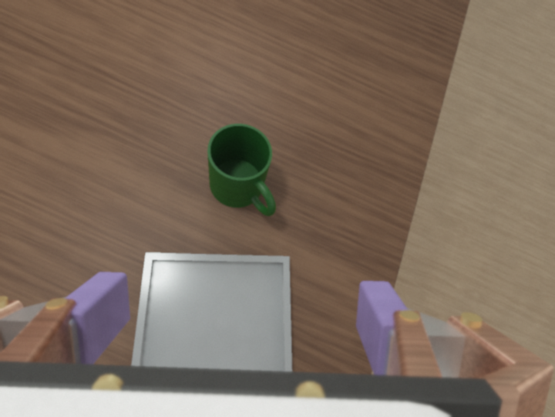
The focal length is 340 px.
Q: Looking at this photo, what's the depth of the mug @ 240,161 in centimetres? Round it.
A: Looking through the camera, the mug @ 240,161 is about 46 centimetres away.
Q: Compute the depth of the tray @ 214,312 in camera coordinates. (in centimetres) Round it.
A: The z-distance from the camera to the tray @ 214,312 is 39 centimetres.
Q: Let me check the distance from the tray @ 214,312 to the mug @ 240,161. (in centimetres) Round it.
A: A string stretched from the tray @ 214,312 to the mug @ 240,161 would measure 20 centimetres.
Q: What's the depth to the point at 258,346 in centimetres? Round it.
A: The z-distance from the camera to the point at 258,346 is 38 centimetres.
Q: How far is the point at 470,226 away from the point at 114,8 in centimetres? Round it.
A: distance from the point at 470,226 to the point at 114,8 is roughly 160 centimetres
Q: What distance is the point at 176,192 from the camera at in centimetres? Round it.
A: The camera is separated from the point at 176,192 by 43 centimetres.
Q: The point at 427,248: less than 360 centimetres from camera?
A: Yes
